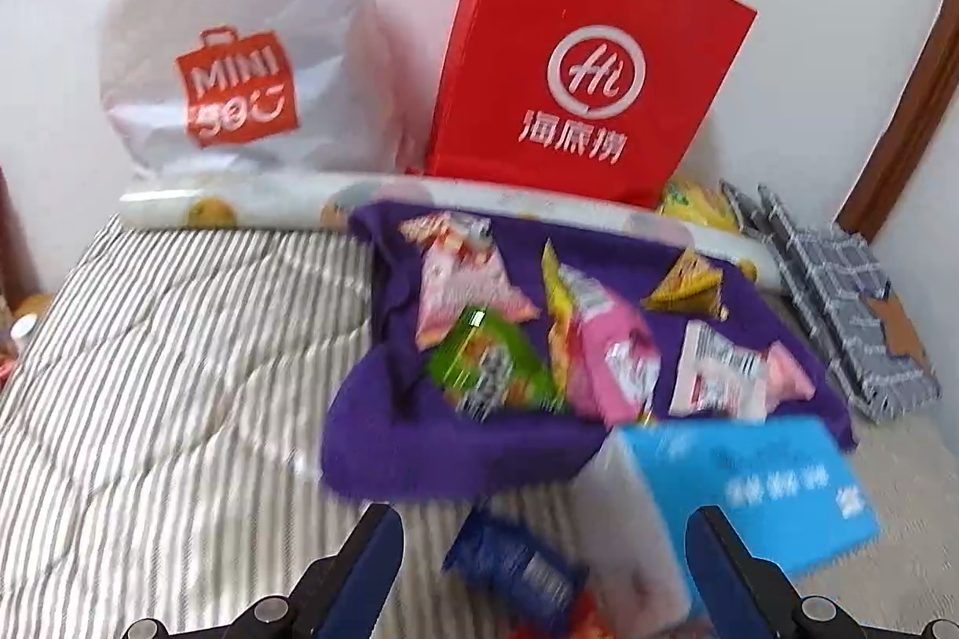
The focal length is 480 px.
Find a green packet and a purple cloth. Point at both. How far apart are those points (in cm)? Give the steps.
Green packet: at (484, 363), depth ≈ 22.3 cm
Purple cloth: at (393, 438), depth ≈ 19.0 cm
Difference across the image ≈ 4.6 cm
Depth difference = 22.3 - 19.0 = 3.3 cm
Total distance = √(difference across the image² + depth difference²) = √(4.6² + 3.3²) = 5.7 cm
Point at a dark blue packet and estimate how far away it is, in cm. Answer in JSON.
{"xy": [498, 555], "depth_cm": 18.5}
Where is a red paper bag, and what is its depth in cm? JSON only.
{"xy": [590, 59], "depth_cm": 32.6}
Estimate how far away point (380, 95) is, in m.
0.311
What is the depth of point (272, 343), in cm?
24.6
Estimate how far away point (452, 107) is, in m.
0.340
